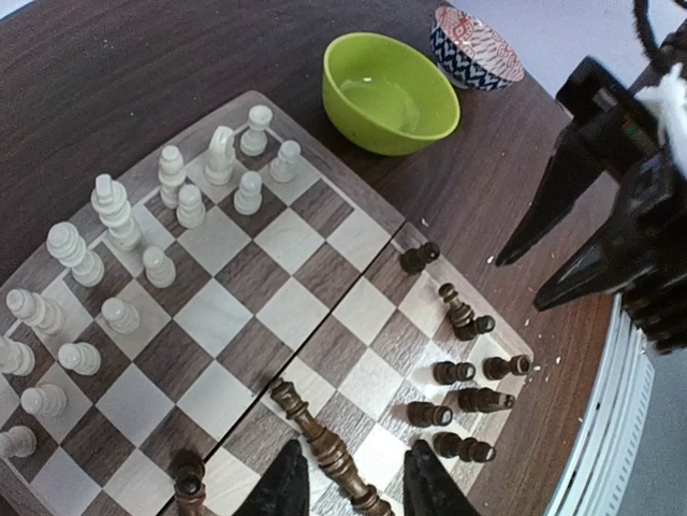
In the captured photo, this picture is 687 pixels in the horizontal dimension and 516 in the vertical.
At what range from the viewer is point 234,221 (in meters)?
0.19

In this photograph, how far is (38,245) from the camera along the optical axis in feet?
0.54

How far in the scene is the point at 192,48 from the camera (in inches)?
9.82

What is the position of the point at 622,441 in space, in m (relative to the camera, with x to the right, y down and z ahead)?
(0.299, 0.193, 0.295)

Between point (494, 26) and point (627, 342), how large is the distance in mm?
509

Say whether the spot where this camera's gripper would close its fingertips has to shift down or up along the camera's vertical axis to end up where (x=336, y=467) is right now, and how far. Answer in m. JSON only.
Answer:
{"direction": "down", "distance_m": 0.044}

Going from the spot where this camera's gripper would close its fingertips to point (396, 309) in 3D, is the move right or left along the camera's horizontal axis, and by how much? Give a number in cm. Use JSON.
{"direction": "right", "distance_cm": 2.5}

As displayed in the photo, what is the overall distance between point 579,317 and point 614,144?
0.27m

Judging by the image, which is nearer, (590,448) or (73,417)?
(73,417)

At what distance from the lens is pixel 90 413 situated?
134mm

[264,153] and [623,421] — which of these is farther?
[623,421]

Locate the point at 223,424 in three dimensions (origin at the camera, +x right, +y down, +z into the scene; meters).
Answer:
(-0.063, 0.076, 0.158)

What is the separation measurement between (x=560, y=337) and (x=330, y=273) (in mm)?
238

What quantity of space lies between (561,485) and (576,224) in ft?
0.94

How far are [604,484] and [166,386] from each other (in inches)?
16.01

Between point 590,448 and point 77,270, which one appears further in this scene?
point 590,448

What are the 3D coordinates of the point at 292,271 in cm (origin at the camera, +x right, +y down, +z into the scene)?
(-3.4, 0.2, 19.7)

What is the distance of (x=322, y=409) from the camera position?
0.588 ft

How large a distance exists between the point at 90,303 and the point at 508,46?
46.7cm

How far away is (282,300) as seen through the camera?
0.19 m

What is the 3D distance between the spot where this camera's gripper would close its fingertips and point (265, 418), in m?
0.09

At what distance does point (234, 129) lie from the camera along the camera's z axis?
0.21 meters

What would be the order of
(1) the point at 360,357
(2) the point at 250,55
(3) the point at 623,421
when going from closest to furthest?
(1) the point at 360,357
(2) the point at 250,55
(3) the point at 623,421

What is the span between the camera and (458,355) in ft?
0.72

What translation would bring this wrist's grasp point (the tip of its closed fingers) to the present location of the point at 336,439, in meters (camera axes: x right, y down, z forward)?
(-0.010, 0.031, 0.072)

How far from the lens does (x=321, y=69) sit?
0.959 ft

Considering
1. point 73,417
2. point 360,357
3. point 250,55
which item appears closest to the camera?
point 73,417
